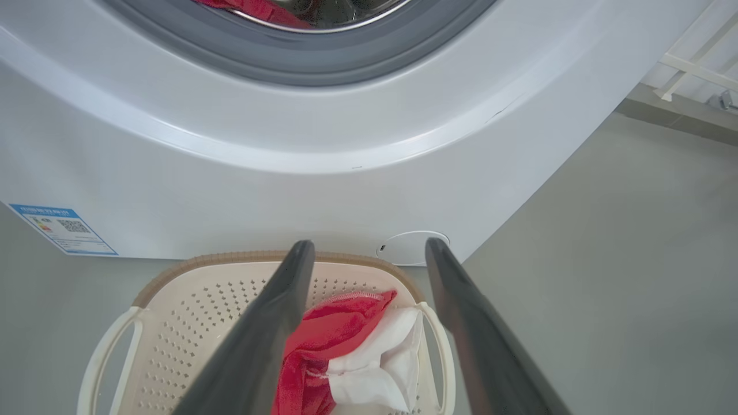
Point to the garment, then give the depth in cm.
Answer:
(335, 340), 31.2 cm

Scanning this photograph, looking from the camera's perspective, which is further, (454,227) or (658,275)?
(658,275)

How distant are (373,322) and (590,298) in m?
0.522

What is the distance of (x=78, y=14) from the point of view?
0.174 meters

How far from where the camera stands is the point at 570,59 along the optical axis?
0.215 meters

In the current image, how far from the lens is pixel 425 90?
9.66 inches

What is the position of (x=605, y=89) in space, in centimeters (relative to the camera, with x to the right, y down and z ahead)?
(20.4, -11.7, 23.6)

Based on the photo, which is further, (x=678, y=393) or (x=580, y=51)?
(x=678, y=393)

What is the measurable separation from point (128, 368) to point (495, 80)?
41.9 cm

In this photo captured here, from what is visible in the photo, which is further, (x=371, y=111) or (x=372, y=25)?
(x=371, y=111)

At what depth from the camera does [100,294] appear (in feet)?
1.260

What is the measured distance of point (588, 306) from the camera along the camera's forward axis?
561mm

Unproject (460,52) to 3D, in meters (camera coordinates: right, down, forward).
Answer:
(0.071, -0.137, 0.221)

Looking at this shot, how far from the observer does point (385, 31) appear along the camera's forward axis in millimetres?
208

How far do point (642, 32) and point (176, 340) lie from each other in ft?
1.754

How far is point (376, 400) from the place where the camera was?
0.308 metres

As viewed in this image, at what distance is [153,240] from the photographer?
0.363 m

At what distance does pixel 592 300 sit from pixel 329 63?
67.2 centimetres
